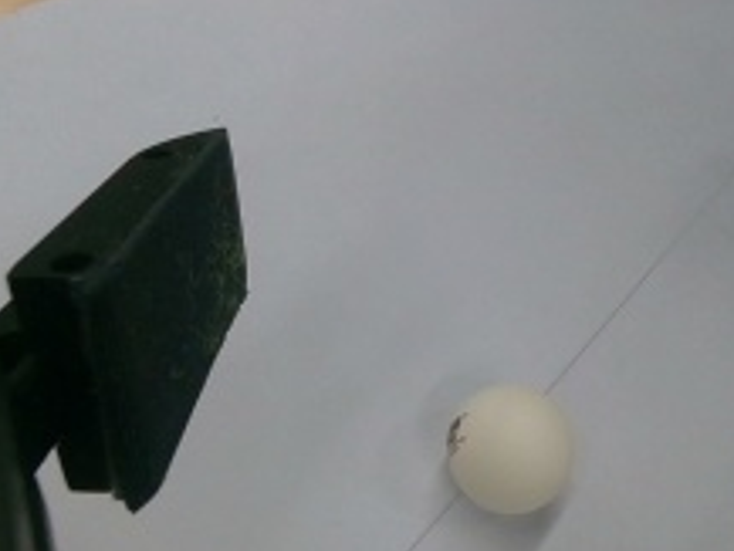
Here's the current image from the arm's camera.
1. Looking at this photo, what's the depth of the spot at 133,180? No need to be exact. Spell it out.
Nine centimetres
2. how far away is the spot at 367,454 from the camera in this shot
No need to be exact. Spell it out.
Twenty-five centimetres
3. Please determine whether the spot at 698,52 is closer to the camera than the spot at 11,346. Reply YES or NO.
NO
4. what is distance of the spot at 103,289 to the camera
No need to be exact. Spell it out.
Seven centimetres
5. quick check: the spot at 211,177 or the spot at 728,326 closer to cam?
The spot at 211,177
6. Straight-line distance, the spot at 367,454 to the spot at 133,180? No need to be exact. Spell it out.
Eighteen centimetres
